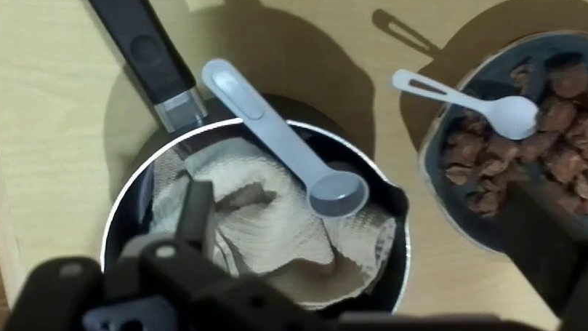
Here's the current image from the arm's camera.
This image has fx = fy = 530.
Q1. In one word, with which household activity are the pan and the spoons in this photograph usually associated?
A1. Cooking

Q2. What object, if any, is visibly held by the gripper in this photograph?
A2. No object visibly held

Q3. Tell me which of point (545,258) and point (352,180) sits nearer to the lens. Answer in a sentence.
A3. Point (545,258) is closest.

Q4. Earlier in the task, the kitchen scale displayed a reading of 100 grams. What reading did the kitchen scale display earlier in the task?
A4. 100 grams

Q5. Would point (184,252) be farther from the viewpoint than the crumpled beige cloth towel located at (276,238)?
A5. no

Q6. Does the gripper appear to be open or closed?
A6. Open

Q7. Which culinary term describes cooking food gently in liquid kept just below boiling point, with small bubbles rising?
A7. Simmering

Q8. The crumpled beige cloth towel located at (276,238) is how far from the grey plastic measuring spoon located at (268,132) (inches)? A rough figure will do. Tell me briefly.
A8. approx 3 inches

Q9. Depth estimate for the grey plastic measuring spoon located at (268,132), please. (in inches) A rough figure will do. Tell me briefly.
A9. 13 inches or so.

